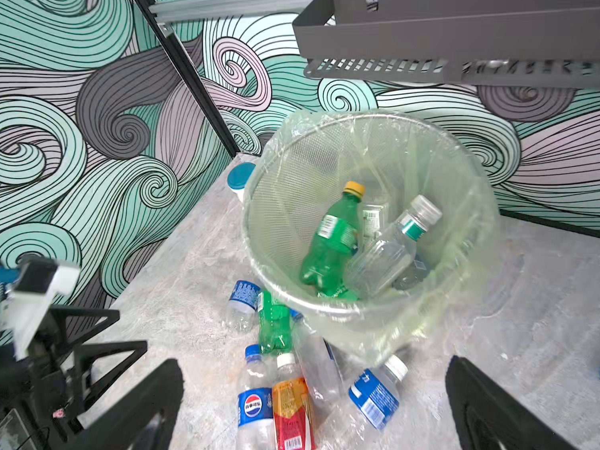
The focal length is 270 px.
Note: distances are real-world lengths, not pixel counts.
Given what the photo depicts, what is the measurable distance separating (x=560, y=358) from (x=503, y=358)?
0.243 feet

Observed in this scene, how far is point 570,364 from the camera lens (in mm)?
371

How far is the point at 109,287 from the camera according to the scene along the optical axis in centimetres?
73.9

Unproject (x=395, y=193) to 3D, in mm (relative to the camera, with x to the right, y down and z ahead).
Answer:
(151, -47, 418)

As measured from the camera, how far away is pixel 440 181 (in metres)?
0.324

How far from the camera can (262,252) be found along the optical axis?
12.01 inches

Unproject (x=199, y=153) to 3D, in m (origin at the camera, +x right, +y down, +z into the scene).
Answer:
(-0.309, -0.210, 0.850)

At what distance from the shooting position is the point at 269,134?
79.0 centimetres

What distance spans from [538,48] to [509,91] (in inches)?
8.67

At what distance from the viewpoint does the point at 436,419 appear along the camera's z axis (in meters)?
0.388

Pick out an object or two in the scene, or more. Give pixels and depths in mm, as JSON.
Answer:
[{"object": "green yellow-capped bottle", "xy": [331, 240], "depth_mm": 397}]

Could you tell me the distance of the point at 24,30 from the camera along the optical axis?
0.502m

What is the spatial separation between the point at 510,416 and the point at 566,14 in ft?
0.906

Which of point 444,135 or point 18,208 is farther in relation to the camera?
point 18,208

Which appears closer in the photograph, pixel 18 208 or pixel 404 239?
pixel 404 239

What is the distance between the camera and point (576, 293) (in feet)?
1.352

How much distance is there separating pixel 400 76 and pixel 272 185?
0.198m

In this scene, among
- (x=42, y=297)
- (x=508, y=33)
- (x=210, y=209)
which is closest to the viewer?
(x=508, y=33)
